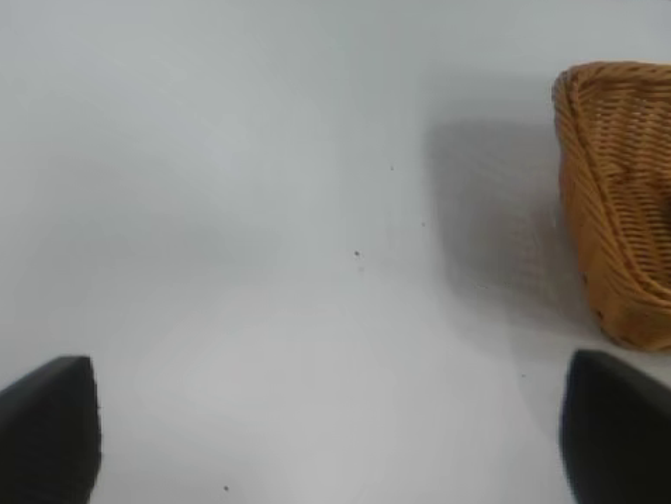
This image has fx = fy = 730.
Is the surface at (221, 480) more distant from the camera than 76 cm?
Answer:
No
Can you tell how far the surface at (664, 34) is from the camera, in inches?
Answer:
25.6 in
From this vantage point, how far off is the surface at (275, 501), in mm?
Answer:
359 mm
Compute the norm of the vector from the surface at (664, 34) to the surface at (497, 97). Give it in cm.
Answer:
19.4 cm
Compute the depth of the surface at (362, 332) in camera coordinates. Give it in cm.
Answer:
42.8 cm
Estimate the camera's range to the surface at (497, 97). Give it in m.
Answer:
0.576 m
